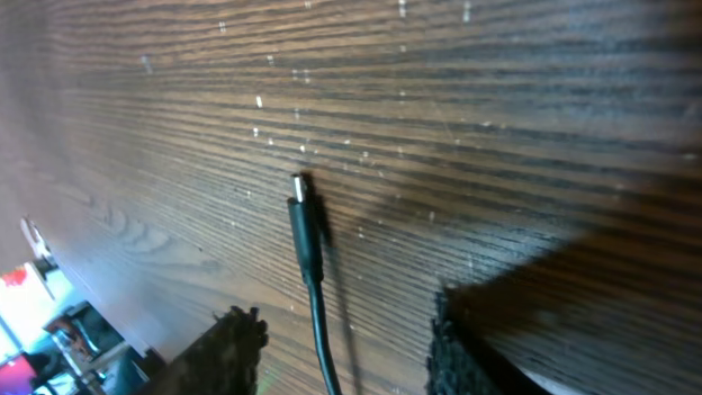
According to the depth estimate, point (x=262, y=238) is 14 cm from the camera.
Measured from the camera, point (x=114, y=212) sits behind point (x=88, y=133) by 4 cm.
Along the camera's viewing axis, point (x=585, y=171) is 6 cm out.
